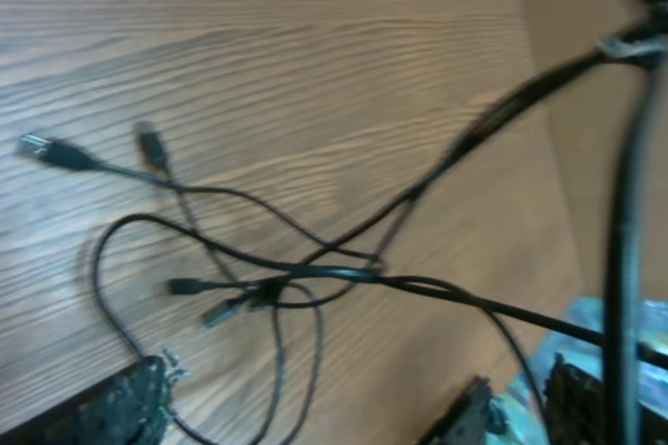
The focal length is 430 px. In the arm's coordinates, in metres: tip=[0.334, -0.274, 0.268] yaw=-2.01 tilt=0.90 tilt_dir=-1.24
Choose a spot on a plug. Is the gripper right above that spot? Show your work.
Plug: at (54, 151)
Where the gripper would land: (100, 310)
Error right in the picture ≈ -0.036 m
Error up in the picture ≈ 0.108 m
Picture right, in the arm's axes = (cos(yaw), sin(yaw)) = (cos(-2.01), sin(-2.01)) = (-0.425, -0.905)
Picture up, in the arm's axes = (-sin(yaw), cos(yaw)) = (0.905, -0.425)
Move = error right × picture right + error up × picture up = -0.036 × (-0.425, -0.905) + 0.108 × (0.905, -0.425) = (0.113, -0.013) m
Goal = tip + move = (0.334, -0.274) + (0.113, -0.013) = (0.447, -0.287) m
Distance to move = √(0.113² + (-0.013)²) = 0.114 m
Lined up (within 0.02 m)? 0.114 ≥ 0.02, so no
